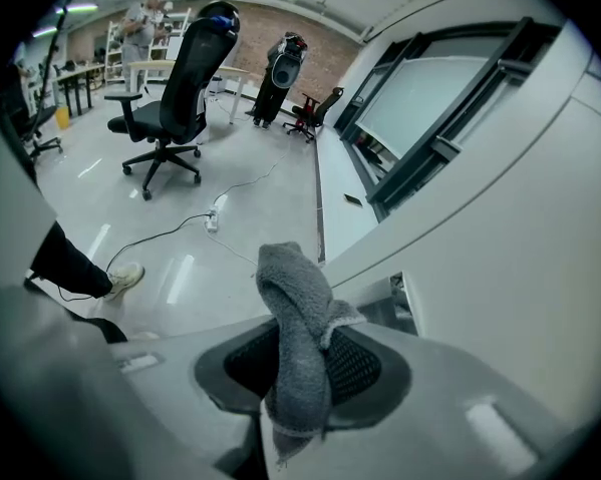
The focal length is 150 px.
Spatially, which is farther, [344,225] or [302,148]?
[302,148]

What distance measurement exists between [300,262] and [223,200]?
1095 mm

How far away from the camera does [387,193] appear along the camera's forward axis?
105.2 centimetres

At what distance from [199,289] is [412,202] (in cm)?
84.7

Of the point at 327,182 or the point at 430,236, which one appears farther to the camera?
the point at 327,182

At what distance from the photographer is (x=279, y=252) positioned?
9.7 cm

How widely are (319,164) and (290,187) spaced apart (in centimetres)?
72.8

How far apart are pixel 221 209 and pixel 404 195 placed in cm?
133.9

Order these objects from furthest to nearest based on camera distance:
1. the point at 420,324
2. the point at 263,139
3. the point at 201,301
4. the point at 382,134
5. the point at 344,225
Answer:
1. the point at 263,139
2. the point at 382,134
3. the point at 344,225
4. the point at 201,301
5. the point at 420,324

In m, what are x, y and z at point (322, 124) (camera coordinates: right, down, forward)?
(0.417, -2.256, 2.512)

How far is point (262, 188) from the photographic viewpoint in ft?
4.033

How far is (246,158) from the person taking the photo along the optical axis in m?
1.378

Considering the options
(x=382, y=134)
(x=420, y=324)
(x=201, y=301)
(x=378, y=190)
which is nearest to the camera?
(x=420, y=324)

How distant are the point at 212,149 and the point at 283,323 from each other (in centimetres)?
172.6

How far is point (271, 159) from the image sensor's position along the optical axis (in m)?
1.554

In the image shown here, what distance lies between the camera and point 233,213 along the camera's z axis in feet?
3.189

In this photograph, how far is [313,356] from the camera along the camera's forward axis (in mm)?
78

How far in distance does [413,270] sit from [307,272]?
6.3 centimetres

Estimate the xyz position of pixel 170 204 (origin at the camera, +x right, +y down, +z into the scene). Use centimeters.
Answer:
(-83.9, -22.4, 79.0)

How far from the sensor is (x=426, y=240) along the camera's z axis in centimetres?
6.9

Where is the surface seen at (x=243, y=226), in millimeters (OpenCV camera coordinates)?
(-372, -85, 951)

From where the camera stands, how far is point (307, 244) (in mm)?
1100

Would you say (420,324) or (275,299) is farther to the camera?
(275,299)
